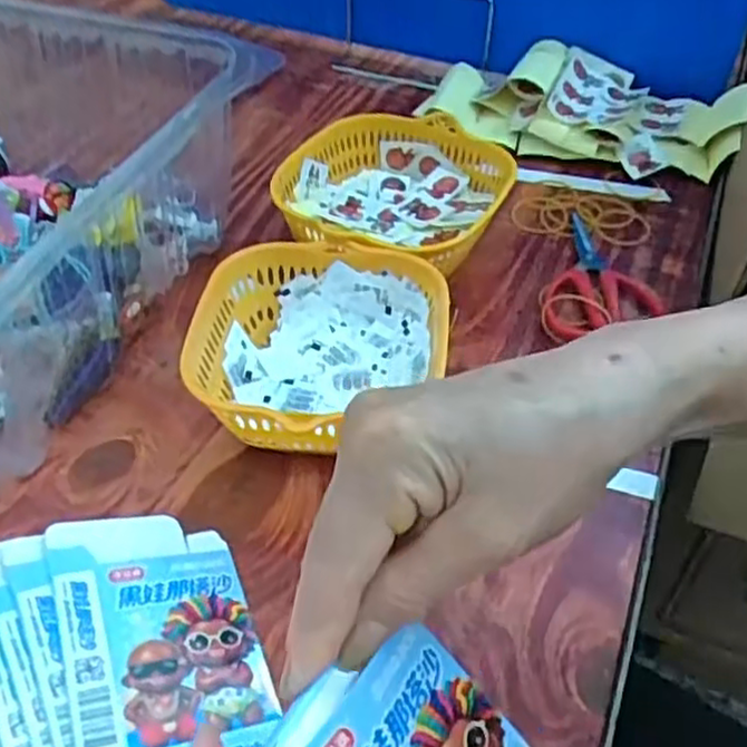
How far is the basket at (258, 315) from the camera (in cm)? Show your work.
Edge pixels: (179, 353), (448, 353)
Actual size ≈ 15.2 cm
Apparent size = 448 - 179 = 269 px
Focal length ≈ 790 px
Distance from the camera = focal length × actual size / apparent size = 790 × 15.2 / 269 = 44.6 cm
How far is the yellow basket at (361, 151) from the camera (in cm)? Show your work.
Edge pixels: (285, 158), (498, 210)
Actual size ≈ 15.2 cm
Apparent size = √((498 - 285)² + (210 - 158)²) = 219 px
Distance from the camera = focal length × actual size / apparent size = 790 × 15.2 / 219 = 54.8 cm
